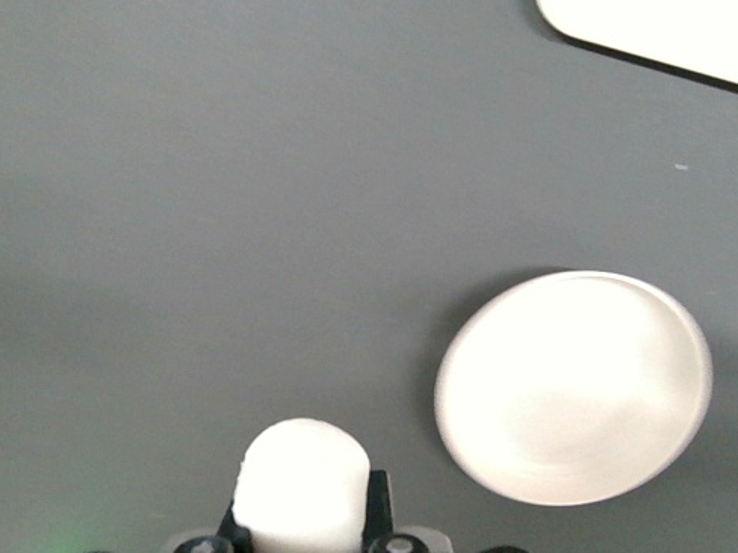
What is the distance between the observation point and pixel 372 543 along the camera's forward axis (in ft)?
0.399

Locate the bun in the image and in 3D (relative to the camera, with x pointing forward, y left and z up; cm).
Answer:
(301, 466), at (13.7, 1.6, -4.5)

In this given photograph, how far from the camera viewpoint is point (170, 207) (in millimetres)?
428

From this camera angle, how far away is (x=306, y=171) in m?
0.418

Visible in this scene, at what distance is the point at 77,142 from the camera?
1.364 feet

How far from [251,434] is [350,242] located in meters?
0.184

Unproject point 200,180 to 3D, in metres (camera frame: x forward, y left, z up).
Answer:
(0.421, 0.121, 0.069)

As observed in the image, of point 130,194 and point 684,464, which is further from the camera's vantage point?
point 684,464

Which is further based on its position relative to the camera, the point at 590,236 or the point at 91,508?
the point at 91,508

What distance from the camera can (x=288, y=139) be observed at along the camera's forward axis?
1.354ft

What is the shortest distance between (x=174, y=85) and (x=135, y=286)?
0.152 m

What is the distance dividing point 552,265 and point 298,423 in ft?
1.070

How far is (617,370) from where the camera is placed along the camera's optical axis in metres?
0.456

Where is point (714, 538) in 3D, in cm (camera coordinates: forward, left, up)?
(50.2, -30.1, -22.8)

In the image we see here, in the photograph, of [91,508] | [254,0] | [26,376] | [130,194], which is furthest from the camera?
[91,508]

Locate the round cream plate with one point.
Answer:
[575, 387]

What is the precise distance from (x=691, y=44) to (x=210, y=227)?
0.345 meters

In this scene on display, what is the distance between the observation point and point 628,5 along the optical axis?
0.380m

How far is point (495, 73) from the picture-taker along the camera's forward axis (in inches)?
15.67
